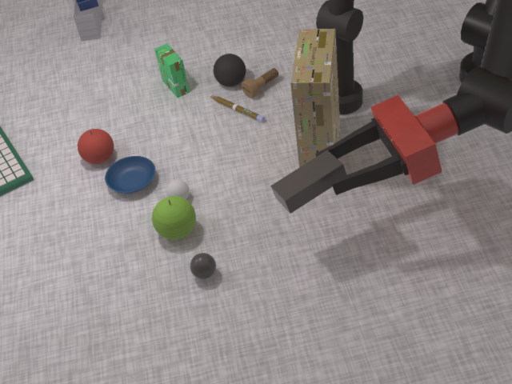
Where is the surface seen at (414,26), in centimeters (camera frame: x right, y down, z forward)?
(34.0, -35.4, 169.7)

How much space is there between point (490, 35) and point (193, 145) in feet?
1.889

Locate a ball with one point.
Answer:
(202, 266)

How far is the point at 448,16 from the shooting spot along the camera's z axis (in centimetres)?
170.9

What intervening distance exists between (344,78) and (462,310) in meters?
0.504

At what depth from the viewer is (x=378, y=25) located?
1716 mm

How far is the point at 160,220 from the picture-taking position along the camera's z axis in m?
1.318

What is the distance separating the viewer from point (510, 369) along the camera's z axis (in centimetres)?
112.4

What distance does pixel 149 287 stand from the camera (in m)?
1.297

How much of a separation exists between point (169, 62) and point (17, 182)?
0.373 meters

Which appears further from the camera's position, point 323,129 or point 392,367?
point 323,129

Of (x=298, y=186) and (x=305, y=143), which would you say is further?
(x=305, y=143)

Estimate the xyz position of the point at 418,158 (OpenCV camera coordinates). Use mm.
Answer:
(242, -49, 1176)

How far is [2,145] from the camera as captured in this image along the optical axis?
1.558m

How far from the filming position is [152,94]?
5.385 feet

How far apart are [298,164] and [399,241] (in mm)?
254

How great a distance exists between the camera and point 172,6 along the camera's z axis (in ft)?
6.089

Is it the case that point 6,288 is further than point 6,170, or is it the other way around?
point 6,170
